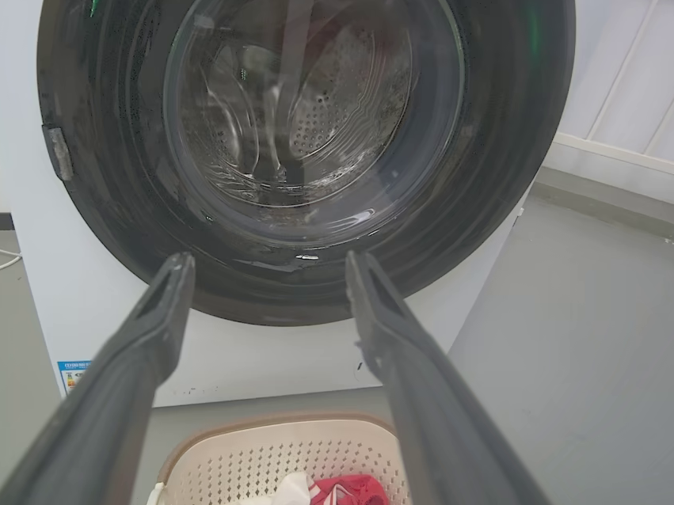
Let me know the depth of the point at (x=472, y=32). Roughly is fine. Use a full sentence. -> The estimated depth of the point at (x=472, y=32) from the camera is 38 cm.
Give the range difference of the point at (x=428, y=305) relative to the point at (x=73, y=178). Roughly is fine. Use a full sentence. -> The point at (x=428, y=305) is more remote from the camera than the point at (x=73, y=178) by 30 cm.
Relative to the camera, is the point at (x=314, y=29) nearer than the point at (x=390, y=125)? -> Yep
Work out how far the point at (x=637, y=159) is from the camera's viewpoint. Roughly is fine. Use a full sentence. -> The distance between the lens and the point at (x=637, y=159) is 164 cm.
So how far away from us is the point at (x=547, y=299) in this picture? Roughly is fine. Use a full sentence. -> The camera is separated from the point at (x=547, y=299) by 106 cm.
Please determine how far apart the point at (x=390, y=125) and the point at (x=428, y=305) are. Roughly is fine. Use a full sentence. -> The vector from the point at (x=390, y=125) to the point at (x=428, y=305) has a length of 29 cm.
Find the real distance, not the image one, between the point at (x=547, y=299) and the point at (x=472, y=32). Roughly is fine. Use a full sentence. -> The estimated distance from the point at (x=472, y=32) to the point at (x=547, y=299) is 85 cm.
